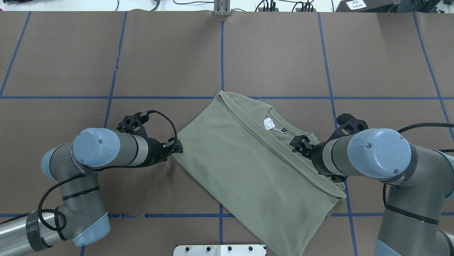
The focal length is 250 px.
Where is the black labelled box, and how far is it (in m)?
(352, 6), 1.100 m
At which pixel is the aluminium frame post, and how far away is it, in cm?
(221, 8), 99.1 cm
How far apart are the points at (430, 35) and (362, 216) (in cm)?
81.3
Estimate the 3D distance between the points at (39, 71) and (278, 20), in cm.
95.0
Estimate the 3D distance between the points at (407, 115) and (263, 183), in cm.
57.9
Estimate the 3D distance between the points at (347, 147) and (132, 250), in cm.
65.0
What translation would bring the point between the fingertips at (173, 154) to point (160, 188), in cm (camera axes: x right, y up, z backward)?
-4.0, -10.9, 0.6
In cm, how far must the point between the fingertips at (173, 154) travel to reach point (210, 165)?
12.4
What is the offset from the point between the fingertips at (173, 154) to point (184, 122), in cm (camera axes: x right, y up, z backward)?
2.5, 10.1, -7.1
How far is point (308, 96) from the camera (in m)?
0.90
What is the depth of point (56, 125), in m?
0.85
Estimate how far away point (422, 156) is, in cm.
39.1
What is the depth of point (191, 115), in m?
0.88
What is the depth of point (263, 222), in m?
0.73
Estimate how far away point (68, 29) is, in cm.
99.4
